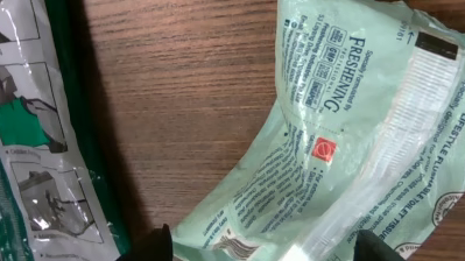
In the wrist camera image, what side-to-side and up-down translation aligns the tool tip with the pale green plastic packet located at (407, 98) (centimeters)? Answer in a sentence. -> Relative to where the gripper currently aims, the pale green plastic packet lies 4 centimeters to the right and 3 centimeters up.
